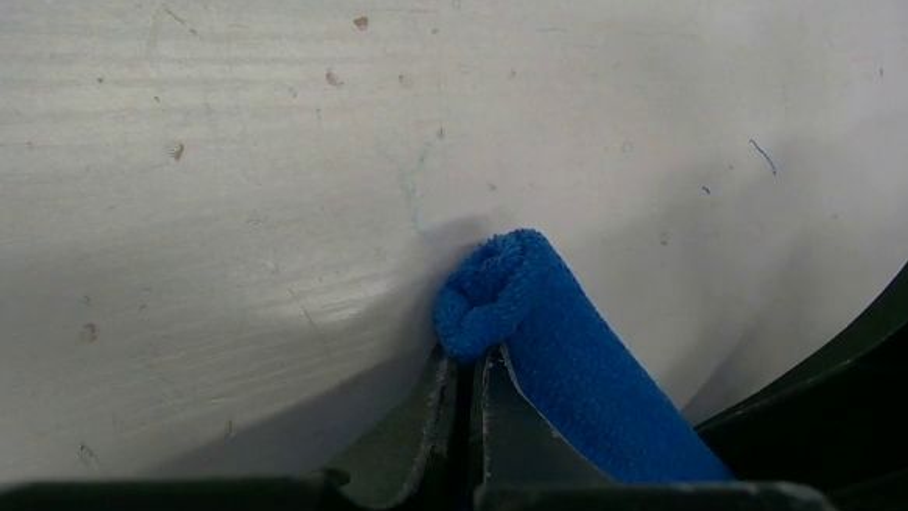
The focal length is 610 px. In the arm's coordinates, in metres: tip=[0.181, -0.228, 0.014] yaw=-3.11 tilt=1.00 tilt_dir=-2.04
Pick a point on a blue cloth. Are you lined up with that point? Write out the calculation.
Blue cloth: at (514, 293)
Going straight down, the gripper lands at: (474, 351)
Offset right in the image ≈ 0.000 m
Offset up in the image ≈ 0.015 m
Image right, in the arm's axes = (cos(yaw), sin(yaw)) = (cos(-3.11), sin(-3.11)) = (-1.000, -0.032)
Image up, in the arm's axes = (-sin(yaw), cos(yaw)) = (0.032, -1.000)
Move = offset right × image right + offset up × image up = 0.000 × (-1.000, -0.032) + 0.015 × (0.032, -1.000) = (0.000, -0.015) m
New position = tip + move = (0.181, -0.228) + (0.000, -0.015) = (0.181, -0.243) m
Distance to move = √(0.000² + (-0.015)²) = 0.015 m
Lined up (within 0.02 m)? 0.015 < 0.02, so yes
